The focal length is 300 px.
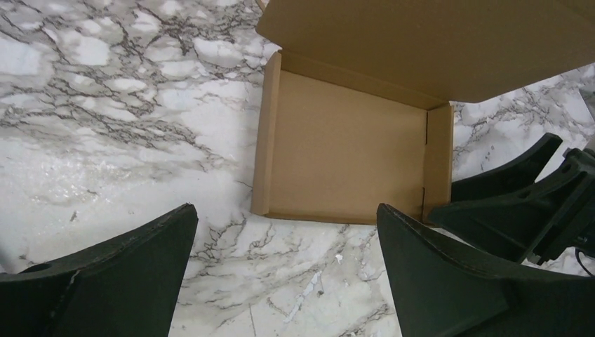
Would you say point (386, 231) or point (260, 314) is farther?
point (260, 314)

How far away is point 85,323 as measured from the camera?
0.232 feet

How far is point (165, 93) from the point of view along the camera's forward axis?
0.770 feet

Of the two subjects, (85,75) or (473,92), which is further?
(473,92)

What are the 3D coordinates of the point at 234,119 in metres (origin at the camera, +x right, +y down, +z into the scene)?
(-0.055, -0.044, 0.256)

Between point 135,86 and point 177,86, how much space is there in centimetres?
2.9

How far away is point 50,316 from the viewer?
0.201 feet

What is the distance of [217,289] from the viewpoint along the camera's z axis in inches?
9.59

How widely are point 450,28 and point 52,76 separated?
0.892ft

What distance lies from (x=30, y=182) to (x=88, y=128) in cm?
5.0

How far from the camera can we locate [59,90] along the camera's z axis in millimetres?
207

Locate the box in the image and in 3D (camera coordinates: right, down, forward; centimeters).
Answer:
(346, 147), at (4.6, -2.4, 29.9)

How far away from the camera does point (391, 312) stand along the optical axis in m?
0.315

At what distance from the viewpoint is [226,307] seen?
246mm

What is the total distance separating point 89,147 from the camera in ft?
0.695

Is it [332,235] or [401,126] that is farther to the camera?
[401,126]

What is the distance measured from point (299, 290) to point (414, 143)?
198 millimetres

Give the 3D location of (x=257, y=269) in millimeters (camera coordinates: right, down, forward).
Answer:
(-37, 83, 258)
